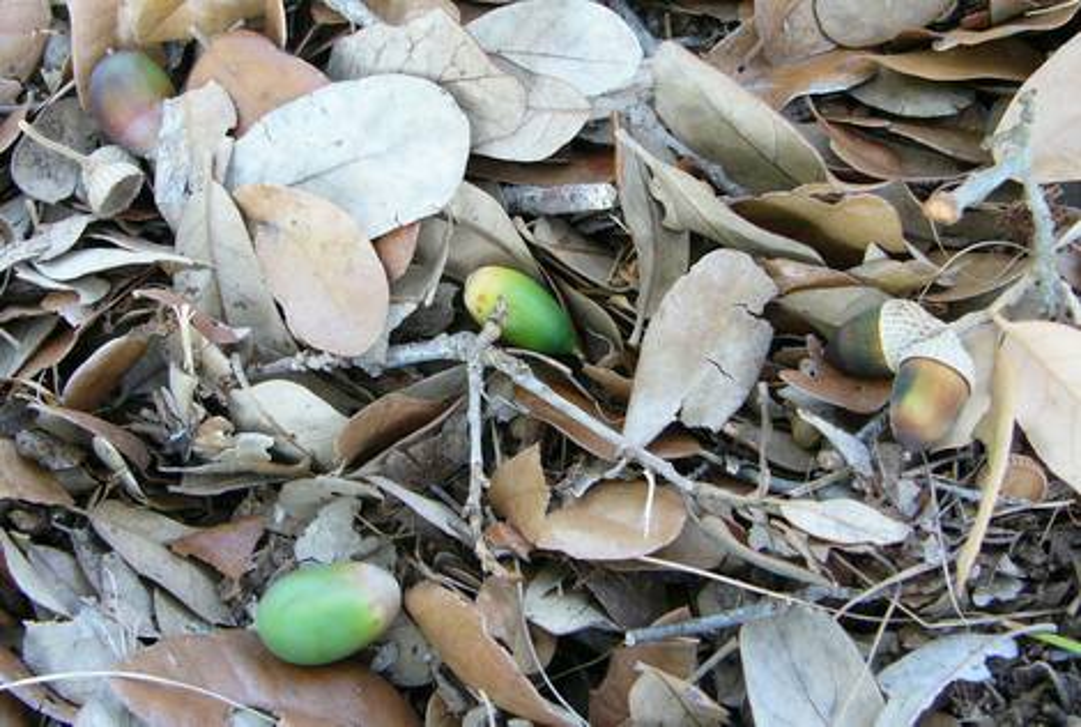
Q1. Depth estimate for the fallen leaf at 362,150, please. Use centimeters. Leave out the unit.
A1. 30.5

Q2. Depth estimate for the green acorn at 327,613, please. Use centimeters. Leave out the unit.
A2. 28.6

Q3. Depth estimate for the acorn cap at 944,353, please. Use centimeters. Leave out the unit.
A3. 27.9

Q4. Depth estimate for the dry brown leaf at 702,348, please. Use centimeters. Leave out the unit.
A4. 29.5

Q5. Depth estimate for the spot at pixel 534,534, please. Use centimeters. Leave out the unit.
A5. 28.9

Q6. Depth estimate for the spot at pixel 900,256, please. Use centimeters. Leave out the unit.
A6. 30.0

